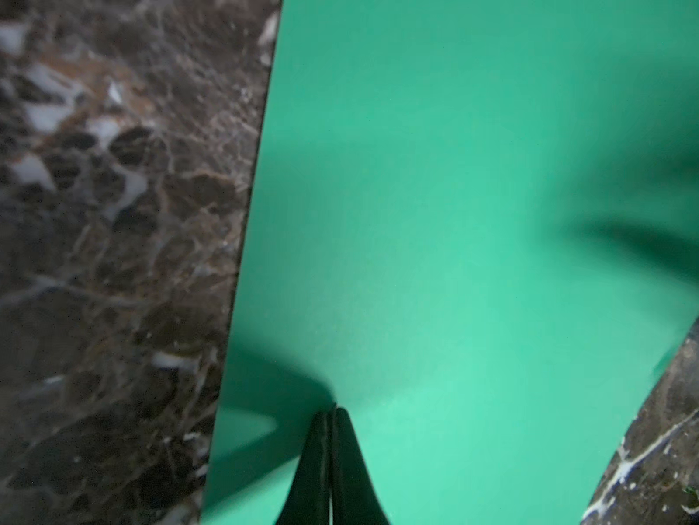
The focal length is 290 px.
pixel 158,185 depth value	6 centimetres
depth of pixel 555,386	13 centimetres
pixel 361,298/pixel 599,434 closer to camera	Pixel 361,298
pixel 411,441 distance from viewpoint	11 centimetres
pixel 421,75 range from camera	8 centimetres
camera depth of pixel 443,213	9 centimetres
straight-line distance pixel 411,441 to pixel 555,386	7 centimetres
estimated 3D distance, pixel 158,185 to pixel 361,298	6 centimetres
